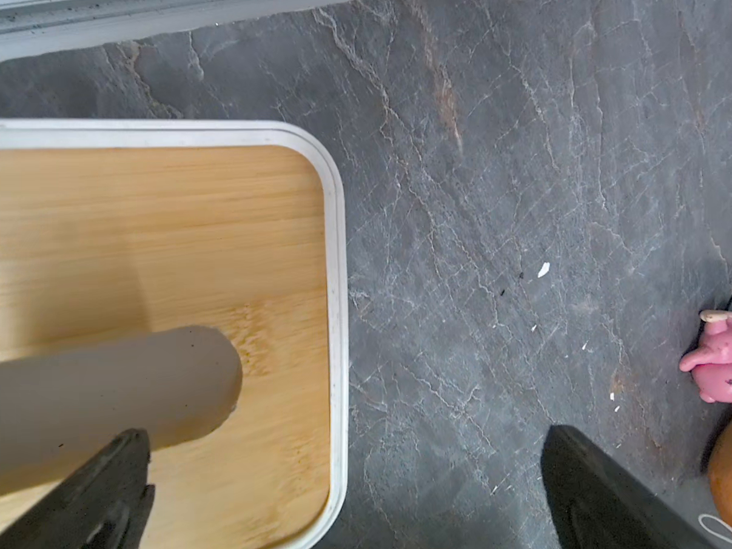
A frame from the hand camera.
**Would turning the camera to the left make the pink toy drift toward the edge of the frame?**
Yes.

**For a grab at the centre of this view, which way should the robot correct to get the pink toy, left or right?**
Right.

